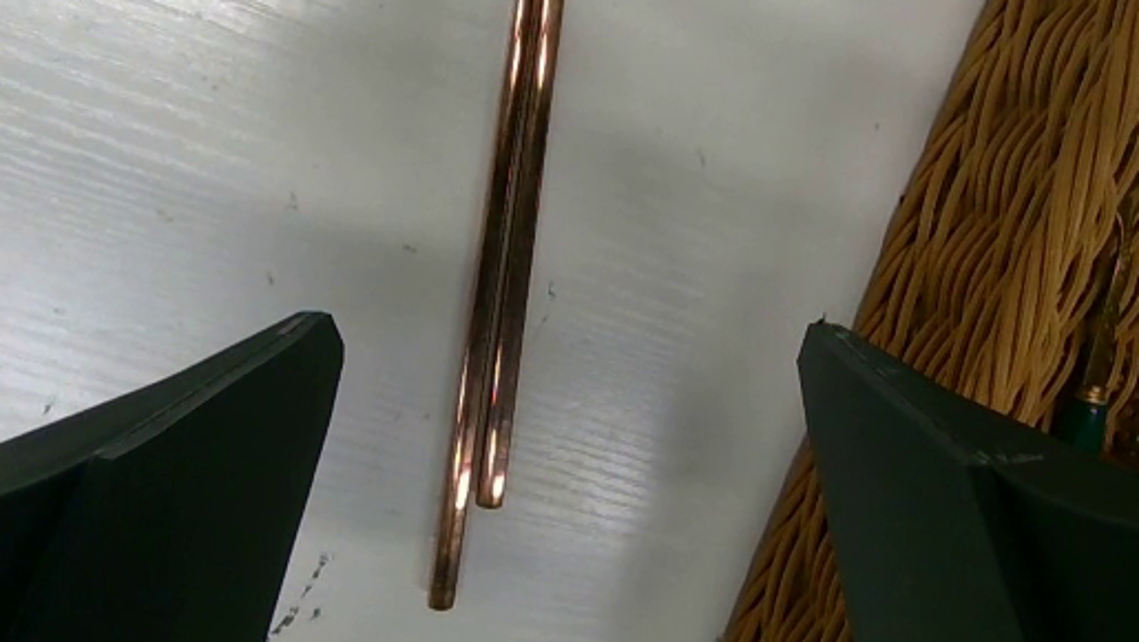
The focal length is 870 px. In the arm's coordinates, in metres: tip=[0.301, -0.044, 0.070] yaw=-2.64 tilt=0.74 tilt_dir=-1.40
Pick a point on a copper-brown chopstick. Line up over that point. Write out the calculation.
Copper-brown chopstick: pixel (481, 337)
Where the gripper would land: (501, 266)
Error right in the picture: about -0.005 m
Error up in the picture: about -0.017 m
Picture right, in the arm's axes = (cos(yaw), sin(yaw)) = (cos(-2.64), sin(-2.64)) = (-0.877, -0.481)
Picture up, in the arm's axes = (-sin(yaw), cos(yaw)) = (0.481, -0.877)
Move = error right * picture right + error up * picture up = -0.005 * (-0.877, -0.481) + (-0.017) * (0.481, -0.877) = (-0.004, 0.017) m
New position = tip + move = (0.301, -0.044) + (-0.004, 0.017) = (0.297, -0.027) m
Length of the move = sqrt((-0.004)^2 + 0.017^2) = 0.017 m
Lined up before moving (within 0.02 m)? 0.017 < 0.02, so yes
